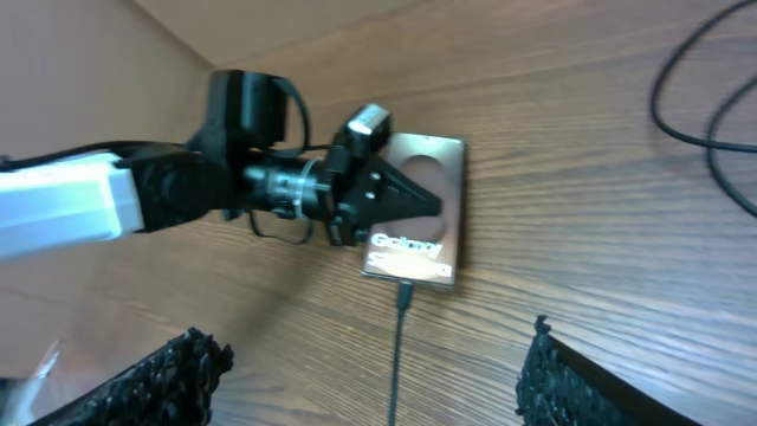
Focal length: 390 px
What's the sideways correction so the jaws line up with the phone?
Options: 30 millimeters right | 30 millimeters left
30 millimeters right
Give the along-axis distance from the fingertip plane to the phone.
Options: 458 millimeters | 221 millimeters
221 millimeters
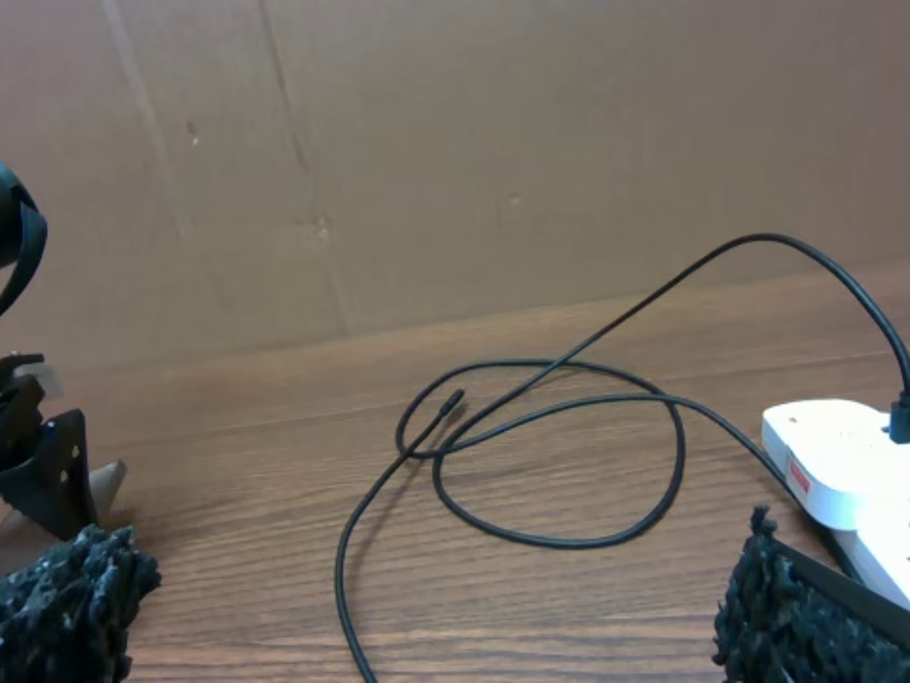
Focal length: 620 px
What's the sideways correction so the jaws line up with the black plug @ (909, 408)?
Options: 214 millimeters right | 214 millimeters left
214 millimeters right
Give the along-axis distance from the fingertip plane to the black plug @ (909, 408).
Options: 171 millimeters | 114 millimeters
171 millimeters
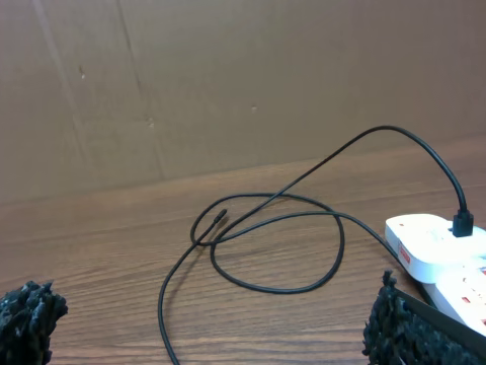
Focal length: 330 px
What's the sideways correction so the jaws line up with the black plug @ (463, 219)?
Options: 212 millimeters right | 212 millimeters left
212 millimeters right
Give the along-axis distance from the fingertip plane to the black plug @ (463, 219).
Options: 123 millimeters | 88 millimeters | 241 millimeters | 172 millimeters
172 millimeters
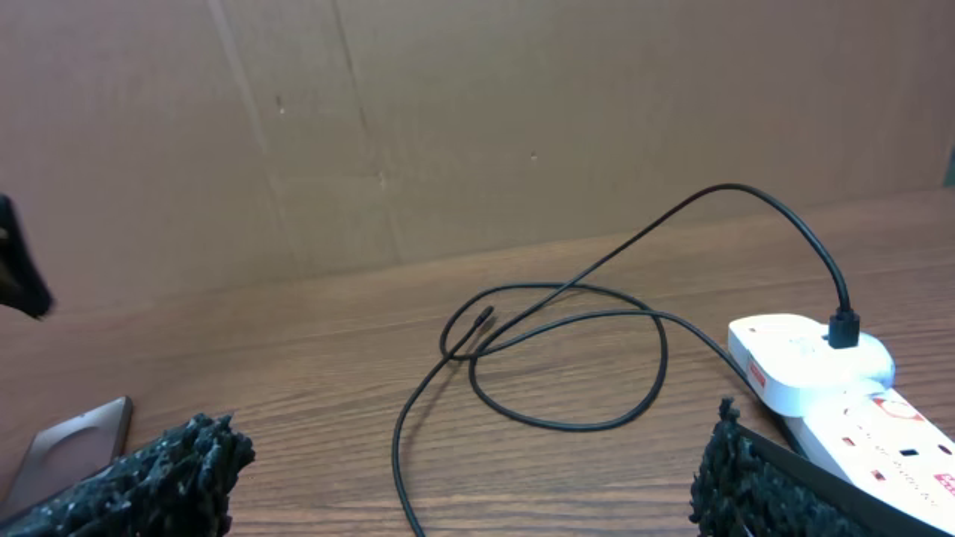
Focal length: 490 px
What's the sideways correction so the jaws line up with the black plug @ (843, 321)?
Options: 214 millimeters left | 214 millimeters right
214 millimeters right
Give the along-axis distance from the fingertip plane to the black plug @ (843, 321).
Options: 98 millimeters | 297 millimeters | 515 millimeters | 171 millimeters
171 millimeters
